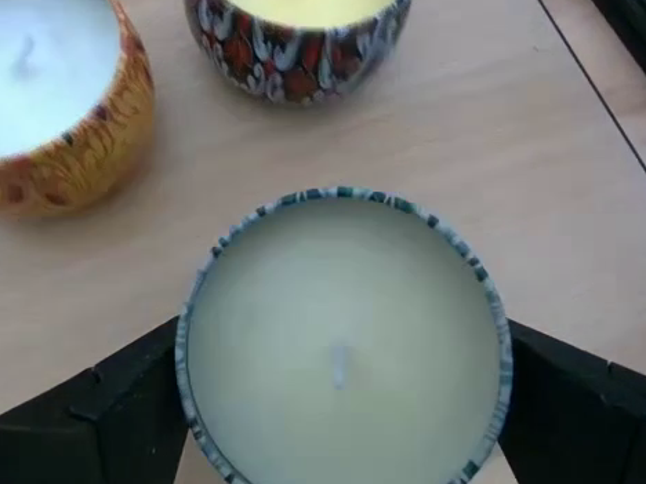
| camera-to-spot at (163,345) distance (cm) | 8 |
| lens-to-spot at (177,171) distance (cm) | 12 |
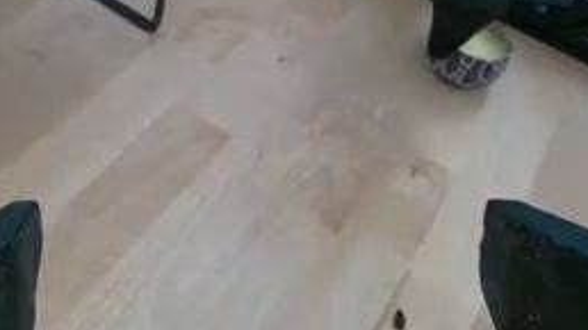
| camera-to-spot at (92,83) distance (cm) | 51 |
| lens-to-spot at (53,117) distance (cm) | 48 |
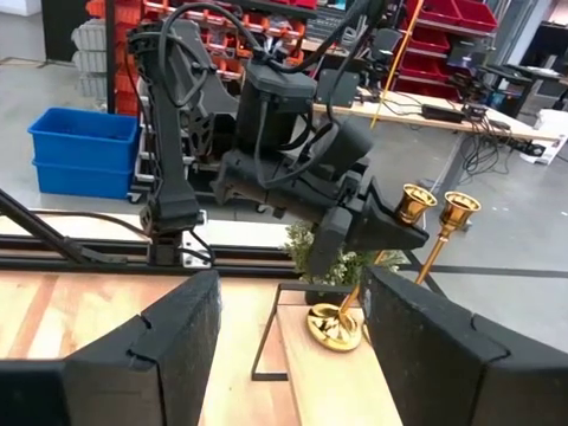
| camera-to-spot at (553,191) distance (cm) | 420 |
| lens-to-spot at (505,273) distance (cm) | 261 |
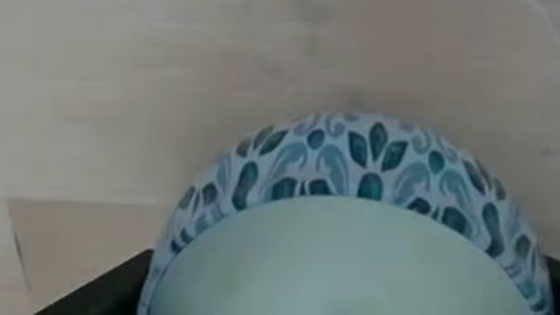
| camera-to-spot at (445,286) distance (cm) | 8 |
| lens-to-spot at (301,49) distance (cm) | 10 |
